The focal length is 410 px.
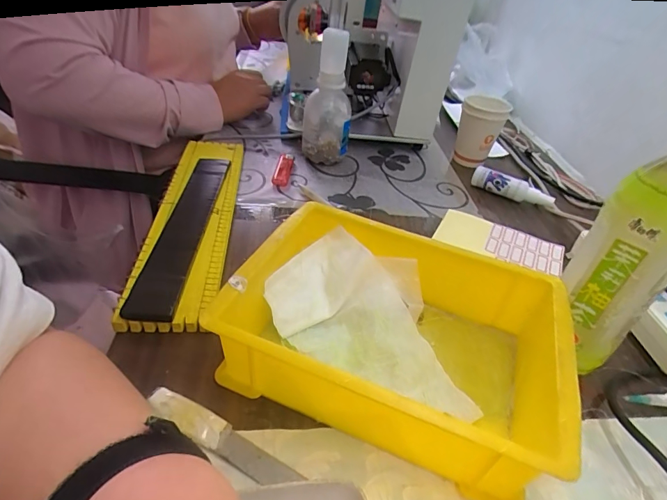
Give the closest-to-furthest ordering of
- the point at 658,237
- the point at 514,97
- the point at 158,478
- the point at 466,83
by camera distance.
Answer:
the point at 158,478
the point at 658,237
the point at 514,97
the point at 466,83

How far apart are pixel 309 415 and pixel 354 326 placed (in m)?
0.081

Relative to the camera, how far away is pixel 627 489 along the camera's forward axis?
282 mm

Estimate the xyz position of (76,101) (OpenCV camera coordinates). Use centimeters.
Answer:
(-29.8, -17.3, 47.1)

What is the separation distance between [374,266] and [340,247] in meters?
0.038

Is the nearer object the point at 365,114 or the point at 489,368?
the point at 489,368

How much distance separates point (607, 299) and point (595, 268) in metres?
0.027

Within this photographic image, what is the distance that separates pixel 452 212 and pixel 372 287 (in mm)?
233

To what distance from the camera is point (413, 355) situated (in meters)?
0.334

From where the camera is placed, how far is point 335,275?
0.374 metres

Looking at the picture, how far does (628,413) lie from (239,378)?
31.9 cm

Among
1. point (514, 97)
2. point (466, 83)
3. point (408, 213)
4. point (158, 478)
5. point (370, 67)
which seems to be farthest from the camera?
point (466, 83)

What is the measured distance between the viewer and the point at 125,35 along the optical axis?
56.5 cm

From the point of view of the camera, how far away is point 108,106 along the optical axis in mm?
494

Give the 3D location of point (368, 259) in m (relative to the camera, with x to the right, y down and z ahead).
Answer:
(0.032, 0.009, 0.369)

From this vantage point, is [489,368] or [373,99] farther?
[373,99]

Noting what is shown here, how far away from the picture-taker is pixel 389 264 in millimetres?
382

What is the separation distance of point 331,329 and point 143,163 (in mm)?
454

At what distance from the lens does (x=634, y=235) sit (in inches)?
10.86

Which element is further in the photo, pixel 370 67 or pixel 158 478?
pixel 370 67

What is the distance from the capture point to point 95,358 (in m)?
0.257

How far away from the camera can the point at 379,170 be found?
62.9cm

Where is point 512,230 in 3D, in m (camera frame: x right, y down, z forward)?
(0.232, -0.026, 0.525)
